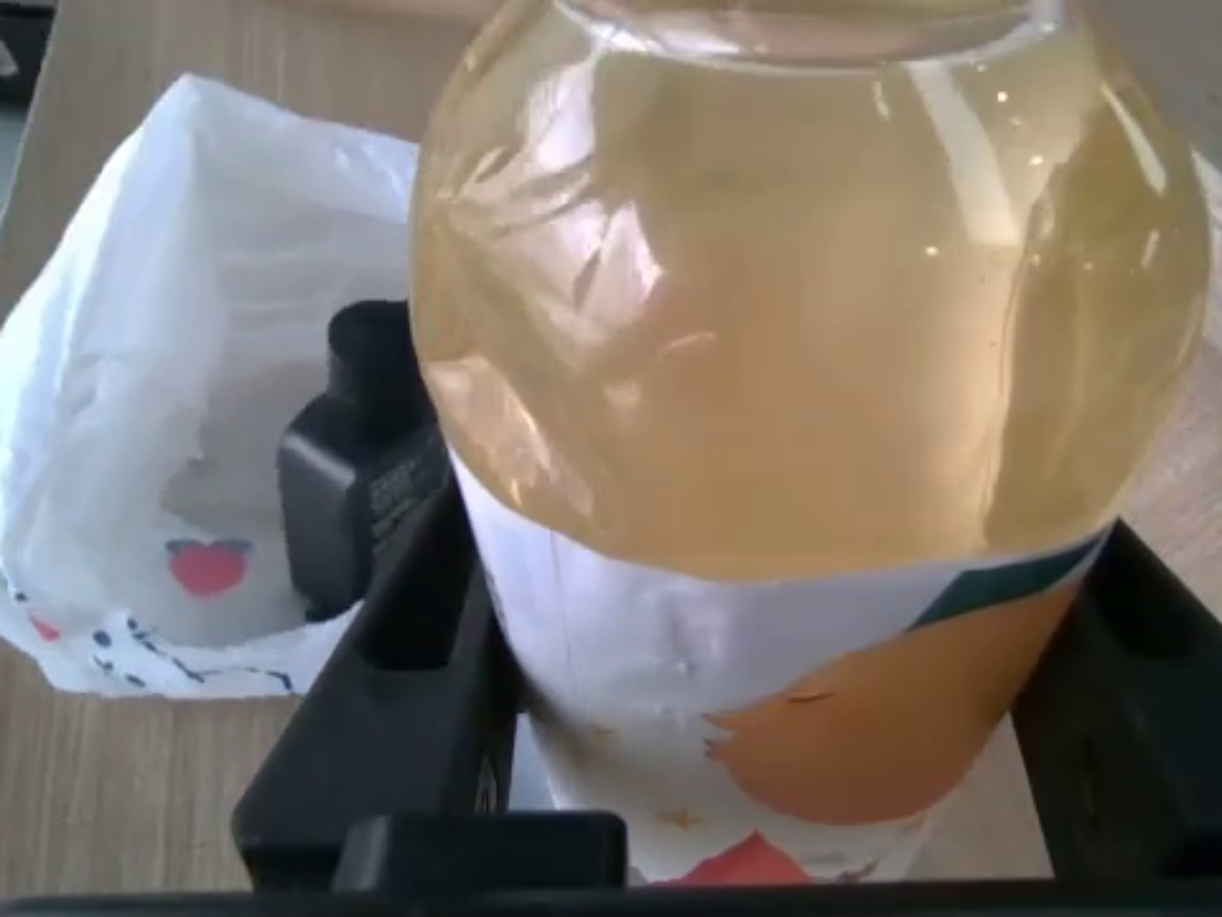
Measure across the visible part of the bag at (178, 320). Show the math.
Physical size ~ 23.0 cm
Endpoints: (112, 693), (221, 86)
Apparent size = sqrt((221 - 112)**2 + (693 - 86)**2) = 617 px
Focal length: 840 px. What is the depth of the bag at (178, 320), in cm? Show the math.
Distance = focal length * physical size / apparent size = 840 * 23.0 / 617 = 31.3 cm
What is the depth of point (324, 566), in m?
0.294
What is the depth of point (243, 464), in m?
0.347
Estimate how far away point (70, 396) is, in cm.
27.3
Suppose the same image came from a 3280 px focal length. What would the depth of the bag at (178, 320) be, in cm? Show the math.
Distance = focal length * physical size / apparent size = 3280 * 23.0 / 617 = 122.3 cm
